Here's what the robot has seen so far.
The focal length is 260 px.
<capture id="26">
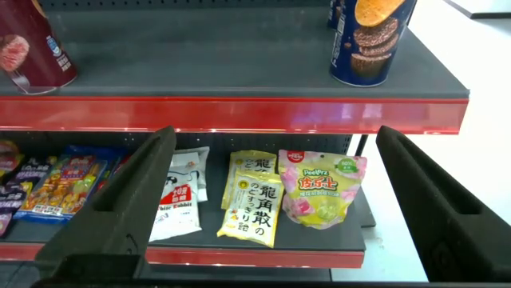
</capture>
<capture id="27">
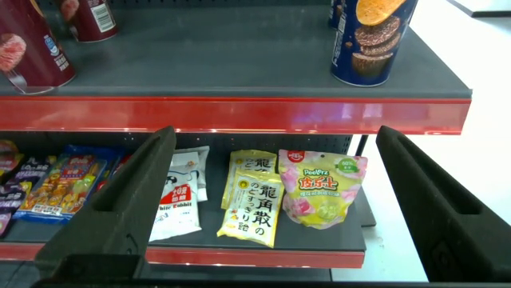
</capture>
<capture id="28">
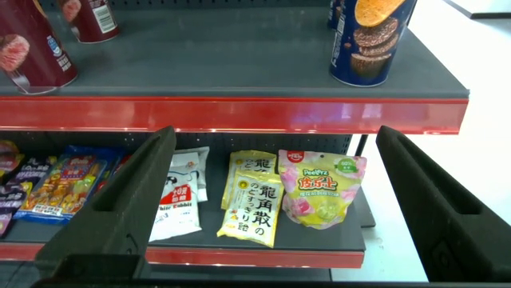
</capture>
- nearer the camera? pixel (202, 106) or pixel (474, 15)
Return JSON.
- {"answer": "pixel (202, 106)"}
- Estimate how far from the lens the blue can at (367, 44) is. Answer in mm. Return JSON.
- {"answer_mm": 266}
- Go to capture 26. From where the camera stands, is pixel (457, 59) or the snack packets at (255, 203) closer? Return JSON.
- {"answer": "snack packets at (255, 203)"}
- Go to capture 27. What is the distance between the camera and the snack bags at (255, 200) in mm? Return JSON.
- {"answer_mm": 676}
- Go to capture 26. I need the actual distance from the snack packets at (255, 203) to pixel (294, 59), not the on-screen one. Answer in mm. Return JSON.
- {"answer_mm": 423}
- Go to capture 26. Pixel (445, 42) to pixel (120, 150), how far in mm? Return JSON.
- {"answer_mm": 2922}
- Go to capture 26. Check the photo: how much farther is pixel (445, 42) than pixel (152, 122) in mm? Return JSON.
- {"answer_mm": 2146}
